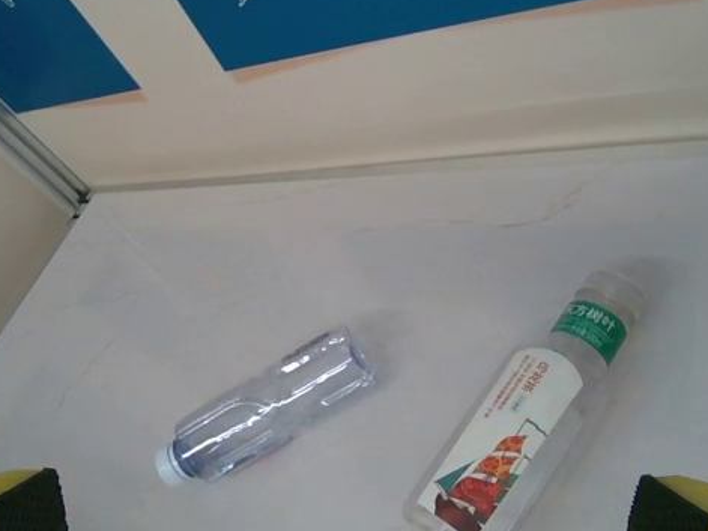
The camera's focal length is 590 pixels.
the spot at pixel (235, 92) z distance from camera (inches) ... 24.2
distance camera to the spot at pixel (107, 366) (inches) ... 23.4
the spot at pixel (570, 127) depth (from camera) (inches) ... 20.4
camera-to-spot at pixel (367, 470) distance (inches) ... 16.4
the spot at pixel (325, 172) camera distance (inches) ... 25.7
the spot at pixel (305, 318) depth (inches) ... 20.7
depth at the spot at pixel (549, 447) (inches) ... 13.1
